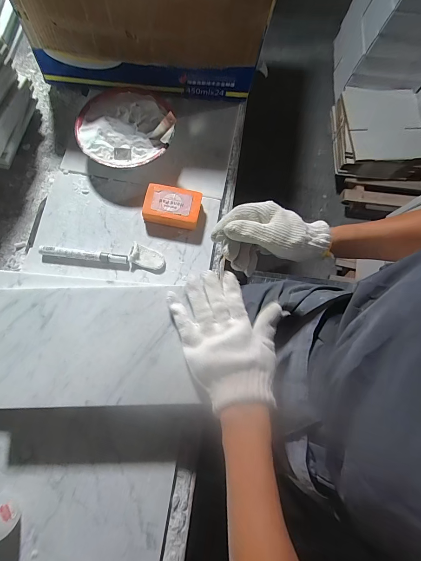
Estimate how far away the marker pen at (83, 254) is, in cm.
45.4
